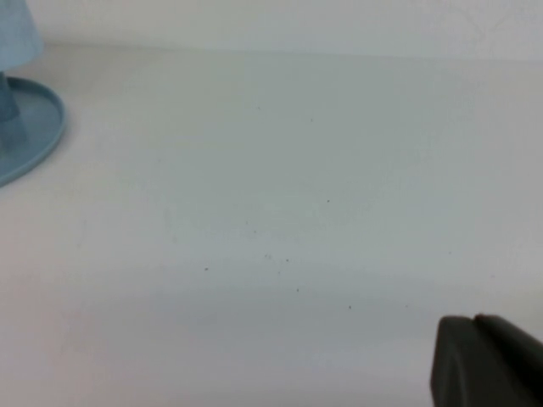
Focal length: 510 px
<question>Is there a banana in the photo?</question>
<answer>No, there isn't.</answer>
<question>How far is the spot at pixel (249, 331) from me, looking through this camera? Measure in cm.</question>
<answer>28.1cm</answer>
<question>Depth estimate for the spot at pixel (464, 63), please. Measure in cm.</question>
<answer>50.5cm</answer>
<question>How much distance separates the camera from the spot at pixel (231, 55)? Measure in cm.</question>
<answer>50.8cm</answer>
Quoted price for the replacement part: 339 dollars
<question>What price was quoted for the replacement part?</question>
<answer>339 dollars</answer>
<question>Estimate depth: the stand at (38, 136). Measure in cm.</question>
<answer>40.2cm</answer>
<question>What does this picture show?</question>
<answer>A mostly bare, pale tabletop with a few dark specks, part of a blue object with a round base at the upper left, and a dark gripper tip at the lower right.</answer>
